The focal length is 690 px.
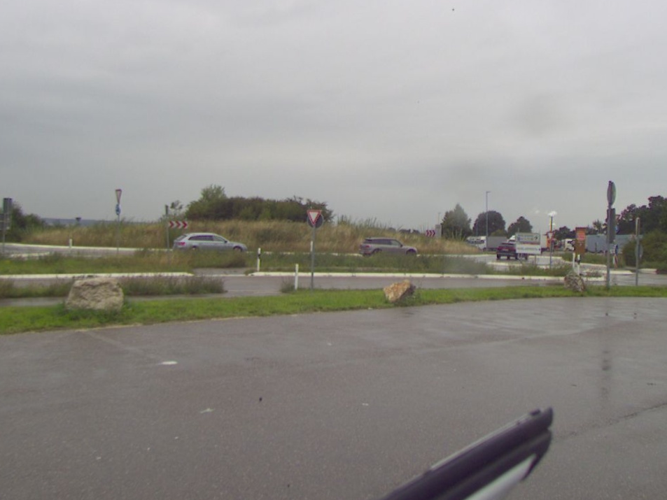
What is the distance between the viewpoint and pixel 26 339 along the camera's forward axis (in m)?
8.48

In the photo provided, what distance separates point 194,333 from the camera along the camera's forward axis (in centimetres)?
909

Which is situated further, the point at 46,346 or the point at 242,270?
the point at 242,270

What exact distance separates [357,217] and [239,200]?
43.2 feet

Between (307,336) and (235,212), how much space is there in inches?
2309

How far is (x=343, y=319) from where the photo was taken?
36.3 ft

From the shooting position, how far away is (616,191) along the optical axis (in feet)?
60.2

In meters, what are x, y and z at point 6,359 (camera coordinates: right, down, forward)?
(-3.48, 1.12, 7.39)

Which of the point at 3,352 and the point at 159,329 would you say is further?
the point at 159,329

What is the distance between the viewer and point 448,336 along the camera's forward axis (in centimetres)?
958

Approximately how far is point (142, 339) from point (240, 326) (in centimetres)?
165

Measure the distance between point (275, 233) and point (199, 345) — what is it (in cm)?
4541

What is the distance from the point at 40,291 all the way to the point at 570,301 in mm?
16454

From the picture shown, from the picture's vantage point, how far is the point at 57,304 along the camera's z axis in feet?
34.7

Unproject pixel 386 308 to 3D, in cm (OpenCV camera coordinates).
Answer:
(96, 101, 1270)

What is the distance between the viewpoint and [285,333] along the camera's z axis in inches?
377

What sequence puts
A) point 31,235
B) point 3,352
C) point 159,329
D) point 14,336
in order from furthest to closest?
point 31,235
point 159,329
point 14,336
point 3,352

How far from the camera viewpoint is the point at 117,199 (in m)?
37.2

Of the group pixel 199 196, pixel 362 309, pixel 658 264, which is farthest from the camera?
pixel 199 196

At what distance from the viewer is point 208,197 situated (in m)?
75.9

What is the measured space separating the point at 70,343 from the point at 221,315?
3.15 m

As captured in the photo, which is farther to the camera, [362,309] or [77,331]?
[362,309]

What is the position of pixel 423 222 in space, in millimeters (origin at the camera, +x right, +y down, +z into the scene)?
(8013, -2405, 62252)
